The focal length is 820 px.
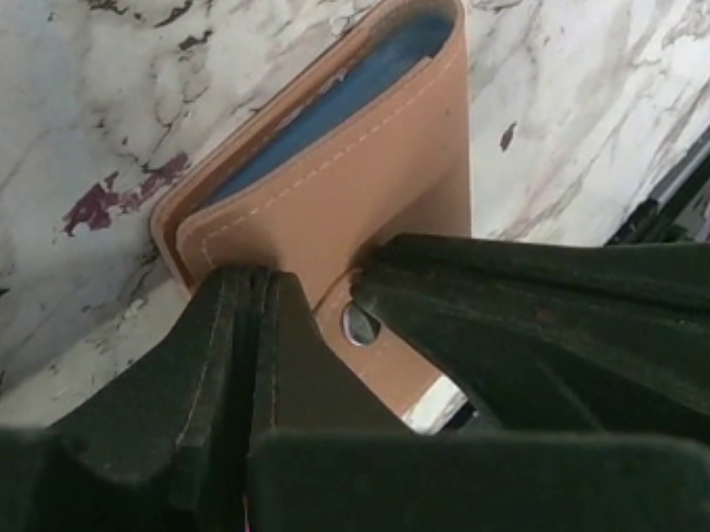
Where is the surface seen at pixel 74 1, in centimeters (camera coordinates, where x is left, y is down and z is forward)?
(3.8, -3.6, 10.6)

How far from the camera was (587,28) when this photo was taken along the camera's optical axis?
25.8 centimetres

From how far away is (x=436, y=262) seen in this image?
0.166 m

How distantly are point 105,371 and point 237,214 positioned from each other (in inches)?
1.65

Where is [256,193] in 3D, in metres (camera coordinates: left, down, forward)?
(0.017, -0.012, 0.138)

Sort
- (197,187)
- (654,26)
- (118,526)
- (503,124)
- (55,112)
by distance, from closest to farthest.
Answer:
1. (118,526)
2. (55,112)
3. (197,187)
4. (503,124)
5. (654,26)

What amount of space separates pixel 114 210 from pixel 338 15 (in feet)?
0.187

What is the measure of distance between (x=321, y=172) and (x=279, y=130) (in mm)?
14

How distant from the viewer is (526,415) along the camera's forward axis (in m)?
0.168

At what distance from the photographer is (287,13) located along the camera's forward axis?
14.2 cm

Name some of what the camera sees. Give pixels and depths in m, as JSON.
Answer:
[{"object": "card holder", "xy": [348, 176], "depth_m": 0.151}]

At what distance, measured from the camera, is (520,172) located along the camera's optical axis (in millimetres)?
273

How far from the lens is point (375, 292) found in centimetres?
17.0

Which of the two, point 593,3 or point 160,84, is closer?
point 160,84

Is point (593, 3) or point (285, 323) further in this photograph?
point (593, 3)

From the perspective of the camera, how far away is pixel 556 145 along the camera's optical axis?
0.945 feet

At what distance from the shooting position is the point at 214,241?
0.137m

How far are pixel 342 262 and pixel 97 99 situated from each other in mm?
63
